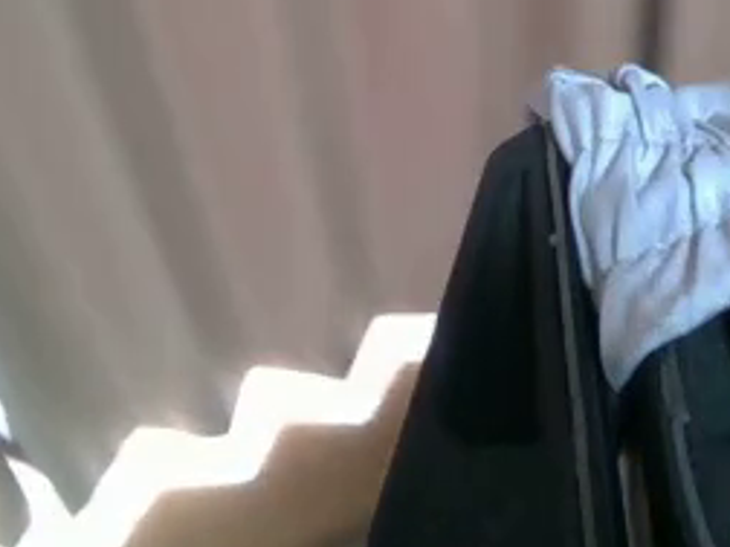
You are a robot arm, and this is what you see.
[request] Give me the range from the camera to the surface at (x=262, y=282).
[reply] About 1.19 m from the camera.
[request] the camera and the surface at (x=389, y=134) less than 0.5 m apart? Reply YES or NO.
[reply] NO
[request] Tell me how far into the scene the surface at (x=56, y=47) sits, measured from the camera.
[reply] I'd estimate 0.91 m.
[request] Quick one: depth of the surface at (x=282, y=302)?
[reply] Approximately 1.22 m.
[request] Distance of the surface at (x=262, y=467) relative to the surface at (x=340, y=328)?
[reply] Close to 0.20 m.
